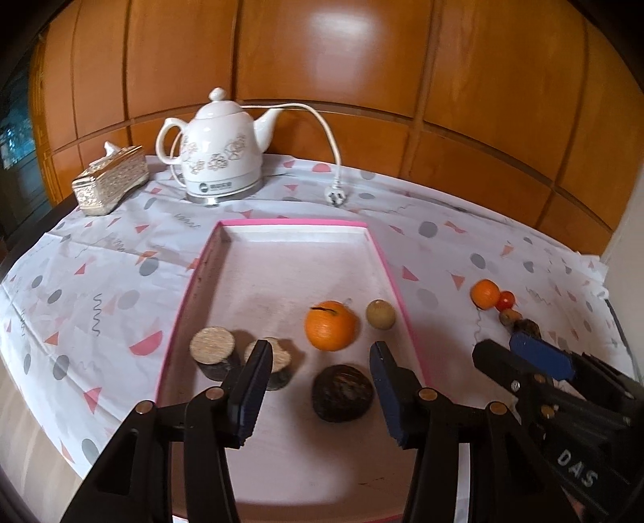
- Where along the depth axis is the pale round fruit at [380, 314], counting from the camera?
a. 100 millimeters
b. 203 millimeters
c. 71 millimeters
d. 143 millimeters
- b
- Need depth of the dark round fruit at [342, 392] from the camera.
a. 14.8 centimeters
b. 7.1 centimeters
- a
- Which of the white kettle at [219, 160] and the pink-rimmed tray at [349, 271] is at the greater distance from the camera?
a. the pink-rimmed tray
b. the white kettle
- b
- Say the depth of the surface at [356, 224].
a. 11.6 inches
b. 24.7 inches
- a
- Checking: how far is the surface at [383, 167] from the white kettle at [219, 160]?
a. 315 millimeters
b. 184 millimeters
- a
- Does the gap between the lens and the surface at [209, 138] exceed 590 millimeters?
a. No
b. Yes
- a
